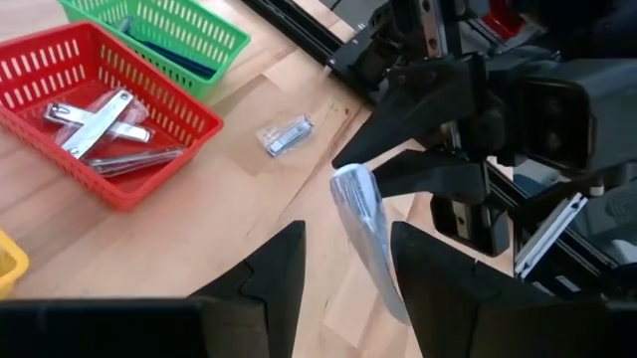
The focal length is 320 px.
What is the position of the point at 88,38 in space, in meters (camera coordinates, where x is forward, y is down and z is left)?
(0.286, -0.129, 0.209)

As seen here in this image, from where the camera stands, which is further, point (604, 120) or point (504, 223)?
point (504, 223)

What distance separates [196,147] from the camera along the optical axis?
0.889 feet

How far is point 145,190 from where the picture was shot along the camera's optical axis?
0.232 m

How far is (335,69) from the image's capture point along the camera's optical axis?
0.499m

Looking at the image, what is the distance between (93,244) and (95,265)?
0.017 meters

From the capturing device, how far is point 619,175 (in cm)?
15.5

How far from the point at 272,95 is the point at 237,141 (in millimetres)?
102

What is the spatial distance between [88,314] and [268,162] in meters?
0.338

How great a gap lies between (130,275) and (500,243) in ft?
0.877

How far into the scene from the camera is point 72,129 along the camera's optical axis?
0.268 meters

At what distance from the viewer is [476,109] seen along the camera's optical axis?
18.3cm

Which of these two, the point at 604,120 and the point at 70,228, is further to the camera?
the point at 70,228

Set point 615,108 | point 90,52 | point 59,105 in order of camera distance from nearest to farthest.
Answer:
point 615,108
point 59,105
point 90,52

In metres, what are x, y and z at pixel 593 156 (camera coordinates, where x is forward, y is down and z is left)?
(0.147, -0.012, -0.126)

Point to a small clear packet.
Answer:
(286, 134)

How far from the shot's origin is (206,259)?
0.280 m

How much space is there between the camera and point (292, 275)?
82mm
